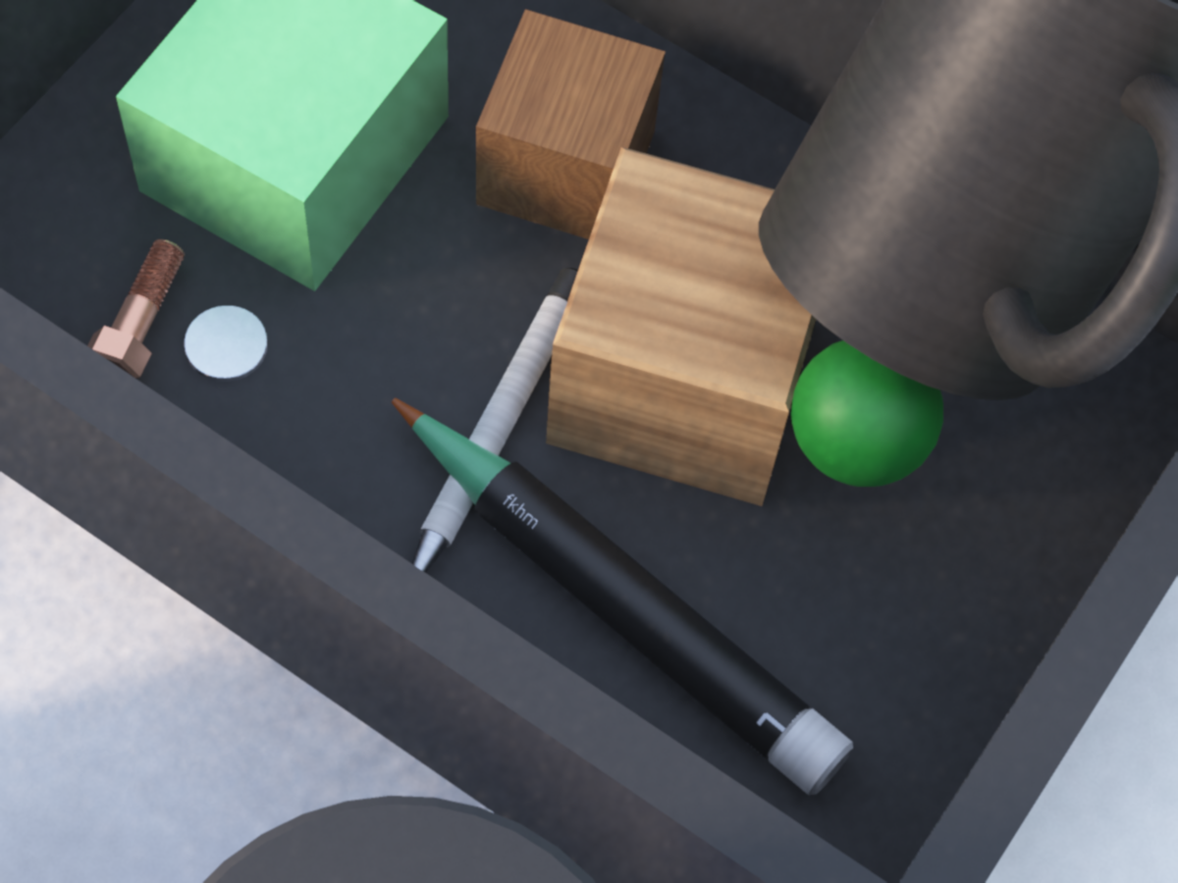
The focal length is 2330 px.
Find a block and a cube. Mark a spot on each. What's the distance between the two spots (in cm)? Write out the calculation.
Block: pixel (563, 122), depth ~ 53.3 cm
Cube: pixel (678, 333), depth ~ 49.2 cm
Gap across the image ~ 5.6 cm
Depth gap = 53.3 - 49.2 = 4.1 cm
Distance = sqrt(gap across the image**2 + depth gap**2) = sqrt(5.6**2 + 4.1**2) = 6.9 cm
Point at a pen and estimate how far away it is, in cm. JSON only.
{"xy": [498, 418], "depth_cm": 53.0}
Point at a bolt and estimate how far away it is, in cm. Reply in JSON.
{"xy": [138, 310], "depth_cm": 53.5}
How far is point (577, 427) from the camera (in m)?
0.52
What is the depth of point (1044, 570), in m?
0.53
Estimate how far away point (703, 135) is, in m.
0.57
